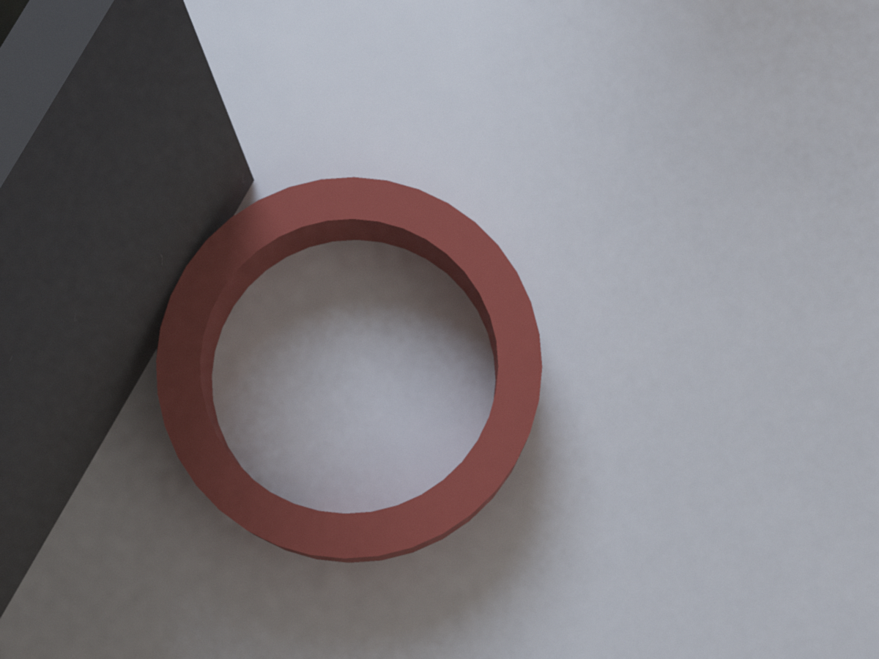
[request] Identify whichever of the surface at <202, 77> and the surface at <696, 334> lies farther from the camera.
[reply] The surface at <696, 334>
[request] Identify whichever of the surface at <61, 362> and the surface at <225, 654> lies farther from the camera.
[reply] The surface at <225, 654>
[request] Camera distance of the surface at <806, 129> in centimetres? No need to be exact.
[reply] Around 48 cm
[request] In three-dimensional space, how far apart are the surface at <225, 654> and the surface at <696, 334> in centimetres? No need to be exact.
[reply] Around 15 cm
[request] What's the straight distance from the surface at <834, 503> over to the surface at <377, 397> in centimetres? No need to be exact.
[reply] Around 12 cm
[request] Depth estimate for the surface at <377, 397>, please. (in centimetres) No need to be exact.
[reply] Around 47 cm
[request] Depth estimate for the surface at <834, 503>, please. (in centimetres) No need to be exact.
[reply] Around 46 cm
